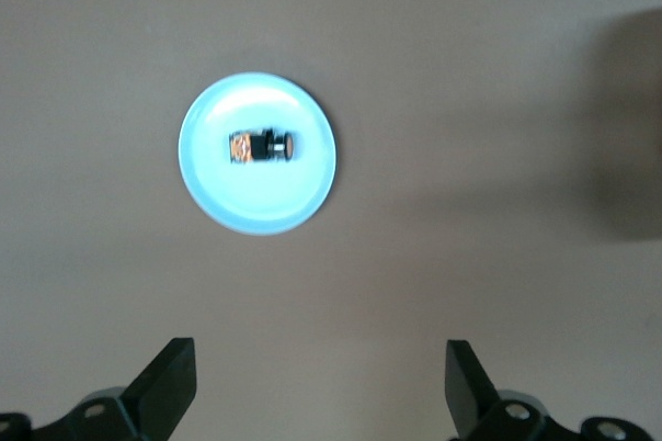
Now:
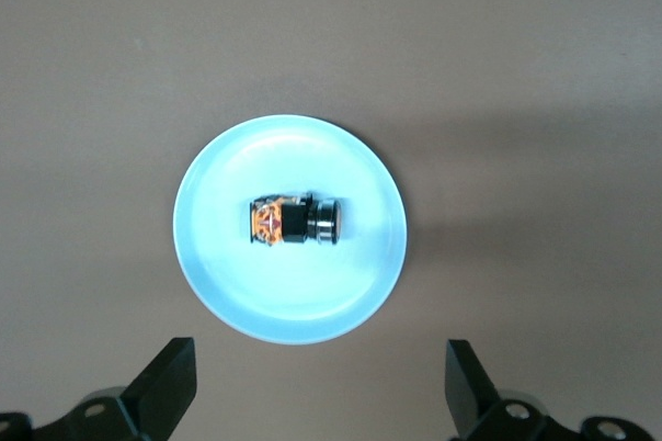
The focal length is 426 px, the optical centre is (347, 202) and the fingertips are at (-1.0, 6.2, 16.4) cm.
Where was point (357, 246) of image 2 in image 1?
[304, 163]
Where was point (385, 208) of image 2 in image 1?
[321, 138]
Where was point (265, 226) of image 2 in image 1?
[240, 150]
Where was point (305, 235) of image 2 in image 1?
[267, 155]
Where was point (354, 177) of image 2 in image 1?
[300, 116]
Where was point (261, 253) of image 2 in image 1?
[239, 171]
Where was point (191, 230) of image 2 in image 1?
[191, 159]
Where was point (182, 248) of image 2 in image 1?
[186, 172]
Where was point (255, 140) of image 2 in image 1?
[232, 92]
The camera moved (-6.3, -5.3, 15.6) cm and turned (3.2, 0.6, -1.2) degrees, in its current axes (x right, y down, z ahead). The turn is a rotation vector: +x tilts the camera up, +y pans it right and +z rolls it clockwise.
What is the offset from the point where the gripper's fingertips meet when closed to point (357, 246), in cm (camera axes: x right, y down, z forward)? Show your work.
Match in image 1: (304, 163)
Lens distortion: small
With the camera's turn undone = (304, 163) rotated by (-3.2, -0.6, 1.2) degrees = (300, 186)
Shift in y = 186 - 246 = -60 px
Pixels from centre = 186 - 202 = -16 px
Depth = (focal length * move down - pixels from centre * move ahead) / shift = (426 * (-5.3) - (-16) * 15.6) / (-60) = (-2257.8 - (-249.6)) / (-60) = -2008.2 / (-60) = 33.5 cm
Right of the camera = (x - centre x) * depth / focal length = (357 - 347) * 33.5 / 426 = 0.8 cm
Down from the camera = (y - centre y) * depth / focal length = (246 - 202) * 33.5 / 426 = 3.5 cm
Offset = (right, down, depth) - fingertips = (0.8, 3.5, 33.5) - (-1.0, 6.2, 16.4) = (1.8, -2.7, 17.1) cm
Is that point where the fingertips would close? no
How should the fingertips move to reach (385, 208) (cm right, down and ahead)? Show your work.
Match in image 1: (321, 138)
Lens distortion: small
With the camera's turn undone = (321, 138) rotated by (-3.2, -0.6, 1.2) degrees = (318, 162)
Shift in x = 318 - 385 = -67 px
Pixels from centre = 318 - 347 = -29 px
Depth = (focal length * move right - pixels from centre * move ahead) / shift = (426 * (-6.3) - (-29) * 15.6) / (-67) = (-2683.8 - (-452.4)) / (-67) = -2231.4 / (-67) = 33.3 cm
Right of the camera = (x - centre x) * depth / focal length = (385 - 347) * 33.3 / 426 = 3.0 cm
Down from the camera = (y - centre y) * depth / focal length = (208 - 202) * 33.3 / 426 = 0.5 cm
Offset = (right, down, depth) - fingertips = (3.0, 0.5, 33.3) - (-1.0, 6.2, 16.4) = (4.0, -5.7, 16.9) cm
Is that point where the fingertips would close? no
